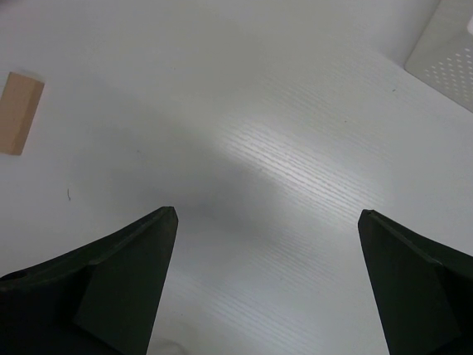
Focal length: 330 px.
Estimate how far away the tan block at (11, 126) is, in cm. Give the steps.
True size ≈ 7.6 cm
Endpoints: (4, 154), (26, 76)
Size in the image = √((26 − 4)² + (154 − 76)²) = 81 px
Distance from the camera = focal length × true size ÷ size in the image = 330 × 7.6 ÷ 81 = 31.0 cm
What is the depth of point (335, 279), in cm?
33.9
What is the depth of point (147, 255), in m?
0.116
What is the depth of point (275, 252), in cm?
33.4
